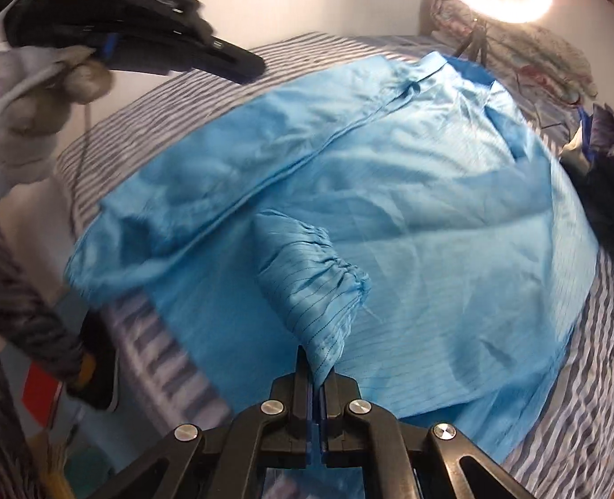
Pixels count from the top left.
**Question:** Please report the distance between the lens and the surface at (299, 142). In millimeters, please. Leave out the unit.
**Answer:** 247

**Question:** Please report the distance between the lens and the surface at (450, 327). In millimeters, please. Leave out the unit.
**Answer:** 141

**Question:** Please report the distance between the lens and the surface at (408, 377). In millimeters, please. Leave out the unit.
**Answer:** 124

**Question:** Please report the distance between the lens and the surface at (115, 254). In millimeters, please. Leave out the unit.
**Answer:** 187

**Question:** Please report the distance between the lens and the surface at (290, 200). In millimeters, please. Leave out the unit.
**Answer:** 217

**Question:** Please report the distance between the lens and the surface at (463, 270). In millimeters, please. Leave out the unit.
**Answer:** 167

